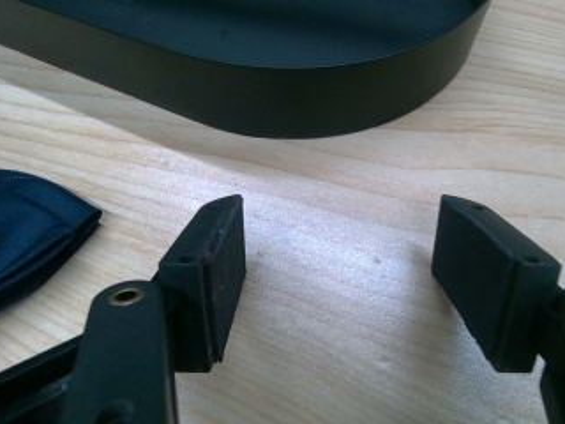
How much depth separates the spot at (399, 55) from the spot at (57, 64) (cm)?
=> ~4.7 centimetres.
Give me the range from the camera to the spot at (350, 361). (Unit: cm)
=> ~9.6 centimetres.
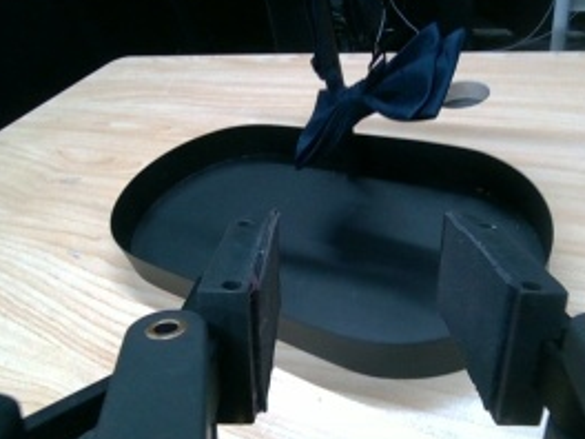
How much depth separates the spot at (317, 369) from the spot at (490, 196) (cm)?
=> ~5.5 centimetres.
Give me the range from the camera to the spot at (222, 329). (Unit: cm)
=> ~7.5 centimetres.
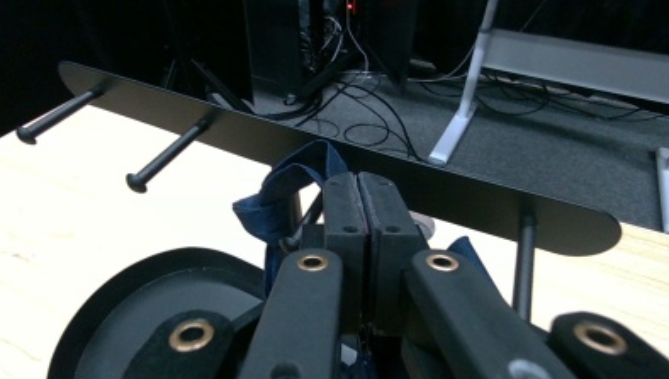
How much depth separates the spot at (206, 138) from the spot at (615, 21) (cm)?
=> ~130.0 centimetres.
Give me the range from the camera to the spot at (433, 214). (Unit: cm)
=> ~13.8 centimetres.
